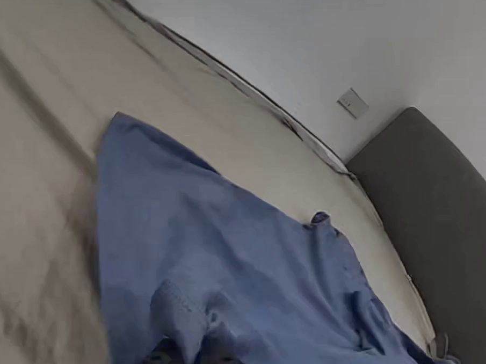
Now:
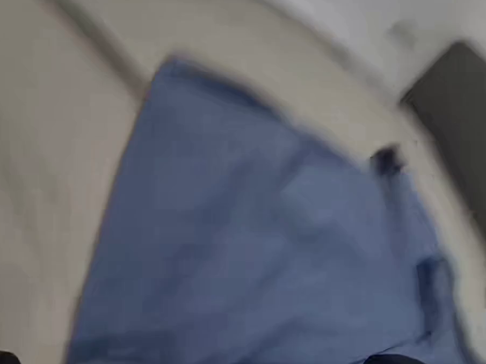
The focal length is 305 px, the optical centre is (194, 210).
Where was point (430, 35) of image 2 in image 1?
[378, 104]
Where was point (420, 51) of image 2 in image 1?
[367, 119]
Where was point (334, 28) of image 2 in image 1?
[285, 93]
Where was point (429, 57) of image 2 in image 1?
[376, 125]
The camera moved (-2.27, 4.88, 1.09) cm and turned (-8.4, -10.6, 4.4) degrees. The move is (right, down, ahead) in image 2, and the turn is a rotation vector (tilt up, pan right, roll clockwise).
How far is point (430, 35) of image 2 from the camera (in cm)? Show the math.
Same point in image 1: (378, 104)
Lens distortion: too large to triangulate
Estimated depth ≈ 100.4 cm
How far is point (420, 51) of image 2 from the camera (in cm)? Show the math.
Same point in image 1: (367, 119)
Lens distortion: too large to triangulate
Estimated depth ≈ 108.5 cm
